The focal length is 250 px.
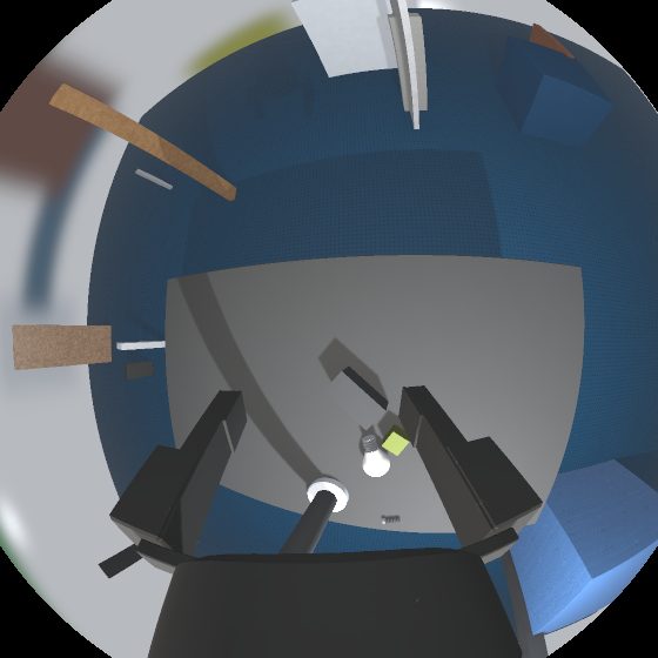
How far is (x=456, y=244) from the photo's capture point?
1119mm

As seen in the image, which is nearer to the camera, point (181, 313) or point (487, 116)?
point (181, 313)

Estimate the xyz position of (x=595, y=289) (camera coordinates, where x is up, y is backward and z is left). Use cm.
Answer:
(23.5, -82.4, -159.1)

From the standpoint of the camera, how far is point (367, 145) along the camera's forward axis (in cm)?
125.5

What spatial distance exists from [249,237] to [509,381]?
1598 mm

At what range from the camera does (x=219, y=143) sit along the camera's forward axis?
166.1cm

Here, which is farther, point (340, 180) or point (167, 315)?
point (340, 180)

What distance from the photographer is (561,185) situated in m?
0.858

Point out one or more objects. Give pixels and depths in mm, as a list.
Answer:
- block [356,397]: 389 mm
- bulb [374,457]: 390 mm
- cube [395,440]: 386 mm

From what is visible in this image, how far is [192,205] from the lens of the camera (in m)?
1.717

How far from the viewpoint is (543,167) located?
0.890 m

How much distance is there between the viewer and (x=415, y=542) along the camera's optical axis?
1148 millimetres

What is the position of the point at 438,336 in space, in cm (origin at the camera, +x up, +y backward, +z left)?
(-1.3, -39.9, -19.2)

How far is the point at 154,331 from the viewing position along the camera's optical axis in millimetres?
1846

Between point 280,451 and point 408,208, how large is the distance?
4.240 ft

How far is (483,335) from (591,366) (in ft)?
4.526

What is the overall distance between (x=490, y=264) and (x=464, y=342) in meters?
0.151

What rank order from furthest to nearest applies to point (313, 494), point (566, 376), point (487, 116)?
point (487, 116)
point (313, 494)
point (566, 376)
